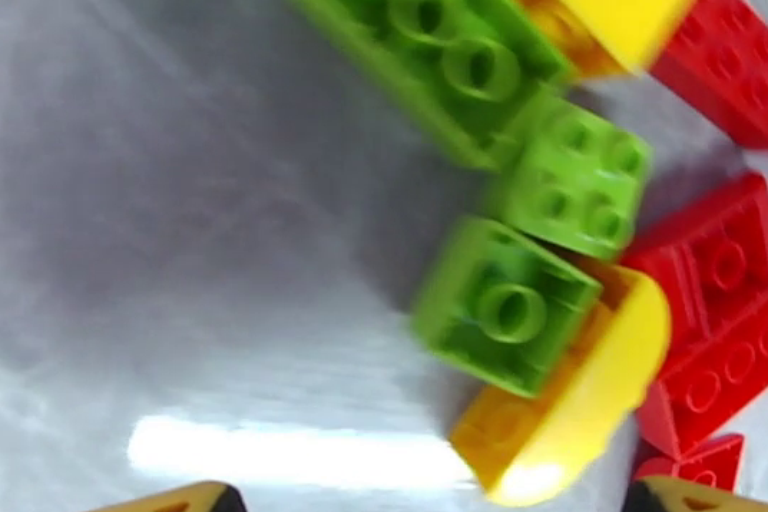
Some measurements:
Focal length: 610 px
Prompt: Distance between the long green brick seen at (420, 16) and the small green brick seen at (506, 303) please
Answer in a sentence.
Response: As the crow flies, the long green brick seen at (420, 16) to the small green brick seen at (506, 303) is 6.6 cm.

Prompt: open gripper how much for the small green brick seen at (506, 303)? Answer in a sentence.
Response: The width of the small green brick seen at (506, 303) is 3.6 cm.

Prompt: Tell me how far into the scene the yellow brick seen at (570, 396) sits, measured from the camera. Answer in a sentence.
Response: From the lens, the yellow brick seen at (570, 396) is about 12.9 cm away.

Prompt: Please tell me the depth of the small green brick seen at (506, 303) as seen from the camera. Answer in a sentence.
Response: The distance from the camera to the small green brick seen at (506, 303) comes out to 13.6 cm.

